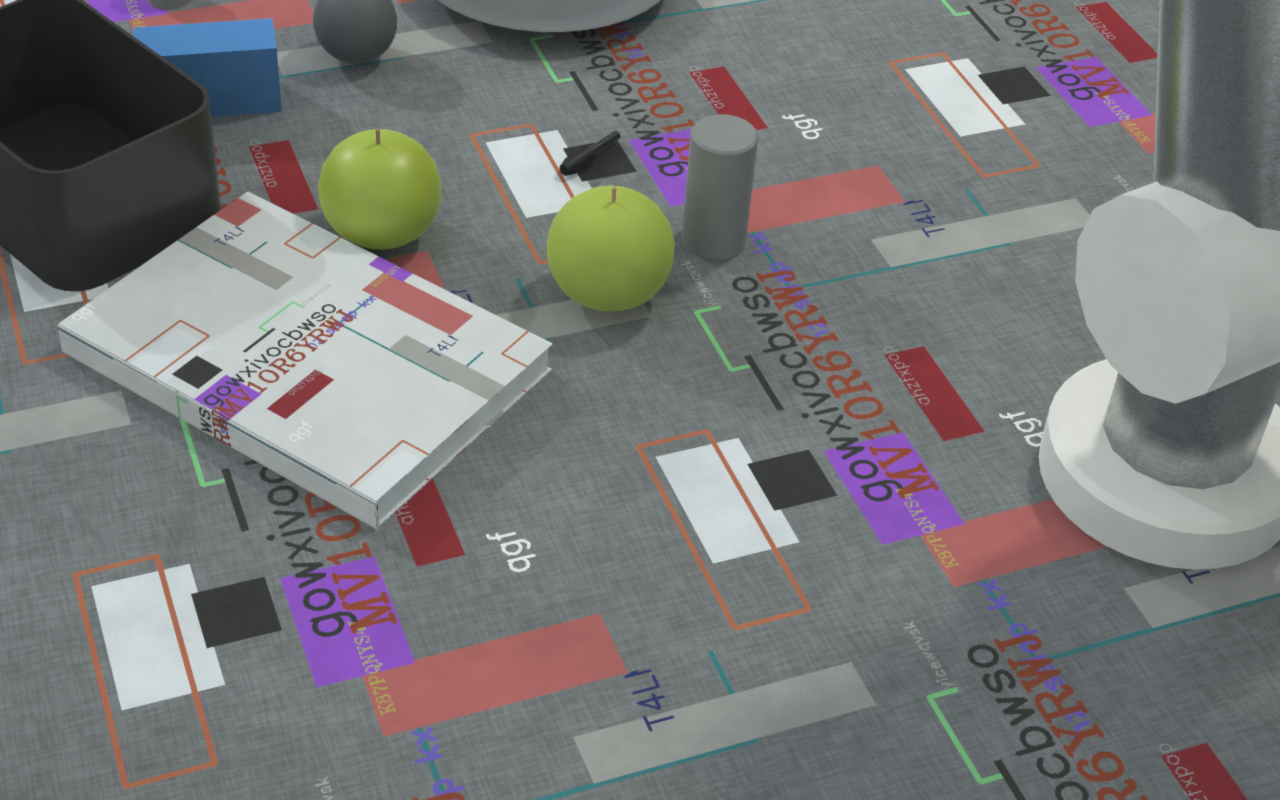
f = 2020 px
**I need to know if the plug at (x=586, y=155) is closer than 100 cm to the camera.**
Nope

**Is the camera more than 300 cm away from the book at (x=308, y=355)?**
Nope

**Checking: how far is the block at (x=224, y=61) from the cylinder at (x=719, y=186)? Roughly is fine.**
34 cm

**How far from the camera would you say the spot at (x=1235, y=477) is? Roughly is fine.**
107 cm

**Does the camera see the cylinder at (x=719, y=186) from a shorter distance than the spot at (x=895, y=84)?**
Yep

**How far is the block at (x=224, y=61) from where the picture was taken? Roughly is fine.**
130 cm

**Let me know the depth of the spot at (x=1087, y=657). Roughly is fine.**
103 cm

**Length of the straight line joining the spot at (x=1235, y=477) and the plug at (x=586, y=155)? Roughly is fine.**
46 cm

